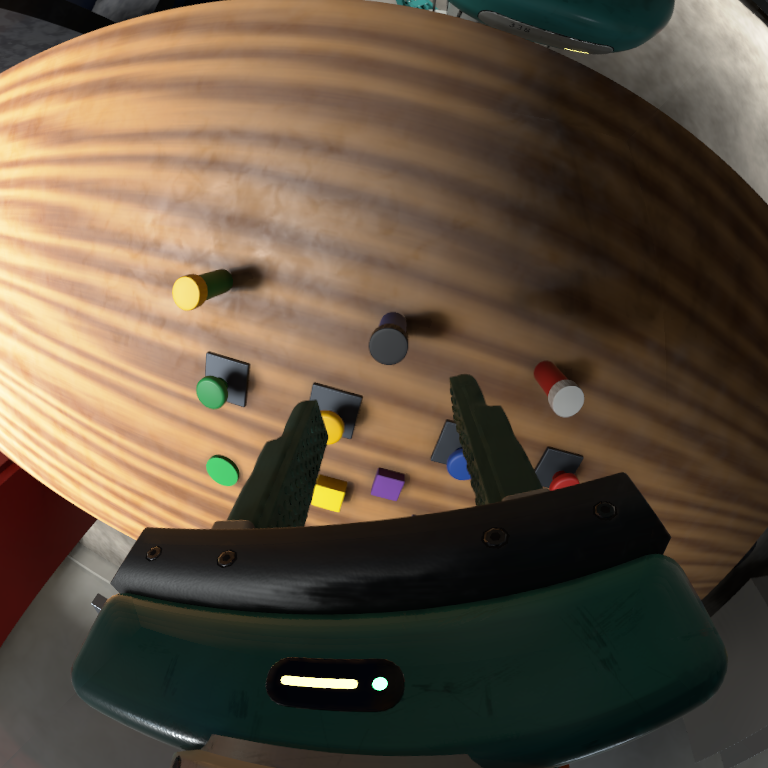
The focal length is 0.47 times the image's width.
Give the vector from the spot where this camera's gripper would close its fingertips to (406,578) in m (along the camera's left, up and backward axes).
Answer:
(-0.003, -0.020, 0.101)

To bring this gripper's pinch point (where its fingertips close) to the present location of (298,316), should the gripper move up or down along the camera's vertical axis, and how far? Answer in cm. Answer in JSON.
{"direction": "up", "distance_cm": 8.4}

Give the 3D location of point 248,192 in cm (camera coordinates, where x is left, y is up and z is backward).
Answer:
(14.3, 20.3, -32.4)

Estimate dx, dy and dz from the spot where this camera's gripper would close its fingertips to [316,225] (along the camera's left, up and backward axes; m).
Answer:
(0.069, 0.171, -0.184)

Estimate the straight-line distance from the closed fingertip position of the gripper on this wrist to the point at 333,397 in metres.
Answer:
0.26

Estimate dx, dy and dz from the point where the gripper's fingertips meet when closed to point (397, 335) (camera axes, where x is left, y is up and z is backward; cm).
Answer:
(-1.0, 5.1, -14.8)

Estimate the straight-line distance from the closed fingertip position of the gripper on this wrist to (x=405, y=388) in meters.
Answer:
0.25

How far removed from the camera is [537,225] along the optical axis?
0.32 m

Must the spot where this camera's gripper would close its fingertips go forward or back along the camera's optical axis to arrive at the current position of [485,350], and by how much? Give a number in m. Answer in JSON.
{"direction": "forward", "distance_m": 0.224}

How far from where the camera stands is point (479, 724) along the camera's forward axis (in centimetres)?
2.7

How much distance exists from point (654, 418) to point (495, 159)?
15.13 inches

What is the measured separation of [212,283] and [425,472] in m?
0.34

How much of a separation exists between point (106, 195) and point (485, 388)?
21.41 inches

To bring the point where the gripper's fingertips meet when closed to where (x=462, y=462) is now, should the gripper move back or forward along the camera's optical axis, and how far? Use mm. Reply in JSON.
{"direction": "forward", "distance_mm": 231}

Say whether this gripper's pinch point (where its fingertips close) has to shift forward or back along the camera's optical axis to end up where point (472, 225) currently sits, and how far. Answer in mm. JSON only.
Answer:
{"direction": "forward", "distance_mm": 172}

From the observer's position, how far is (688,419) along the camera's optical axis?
38.7 centimetres

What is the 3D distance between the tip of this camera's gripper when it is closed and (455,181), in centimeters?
26.8

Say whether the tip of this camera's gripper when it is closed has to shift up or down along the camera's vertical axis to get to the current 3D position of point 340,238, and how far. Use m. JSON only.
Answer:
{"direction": "up", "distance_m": 0.157}

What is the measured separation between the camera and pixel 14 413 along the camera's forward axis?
509 millimetres

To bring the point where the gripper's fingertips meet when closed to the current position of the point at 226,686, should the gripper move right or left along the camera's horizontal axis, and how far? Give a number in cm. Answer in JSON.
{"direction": "left", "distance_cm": 2.3}
